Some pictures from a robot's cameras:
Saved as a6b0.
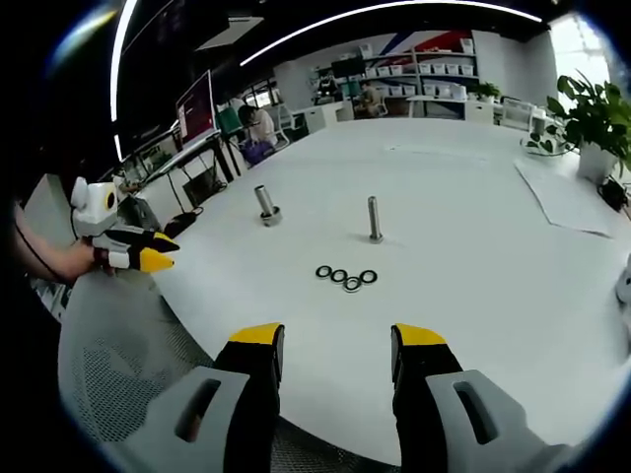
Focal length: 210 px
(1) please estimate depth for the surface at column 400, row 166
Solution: The scene depth at the surface at column 400, row 166 is 0.425 metres.
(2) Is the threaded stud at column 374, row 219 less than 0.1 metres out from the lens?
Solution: no
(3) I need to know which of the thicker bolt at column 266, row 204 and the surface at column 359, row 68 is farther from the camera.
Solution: Of the thicker bolt at column 266, row 204 and the surface at column 359, row 68, the one with the larger depth is the surface at column 359, row 68.
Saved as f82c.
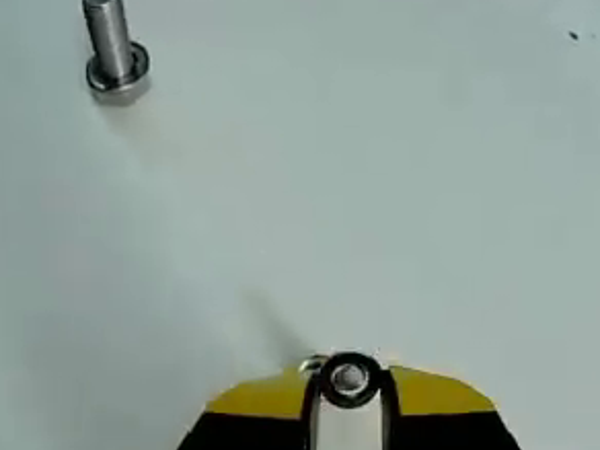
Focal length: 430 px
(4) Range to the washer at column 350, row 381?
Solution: The distance from the camera to the washer at column 350, row 381 comes out to 0.124 metres.
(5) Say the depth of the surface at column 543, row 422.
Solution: The surface at column 543, row 422 has a depth from the camera of 0.189 metres.
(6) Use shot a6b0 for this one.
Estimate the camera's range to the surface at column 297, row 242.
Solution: The range from the camera to the surface at column 297, row 242 is 0.295 metres.
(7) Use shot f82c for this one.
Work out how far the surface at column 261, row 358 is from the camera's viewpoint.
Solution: The z-distance from the camera to the surface at column 261, row 358 is 0.185 metres.
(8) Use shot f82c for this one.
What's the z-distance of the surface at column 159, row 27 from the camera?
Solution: The depth of the surface at column 159, row 27 is 0.243 metres.
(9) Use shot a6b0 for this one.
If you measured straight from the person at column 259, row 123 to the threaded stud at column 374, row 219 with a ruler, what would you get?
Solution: The direct distance between the person at column 259, row 123 and the threaded stud at column 374, row 219 works out to 2.571 metres.
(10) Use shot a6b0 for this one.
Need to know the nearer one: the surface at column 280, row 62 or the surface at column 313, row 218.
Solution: Of the two, the surface at column 280, row 62 and the surface at column 313, row 218, the one nearest the camera is the surface at column 313, row 218.
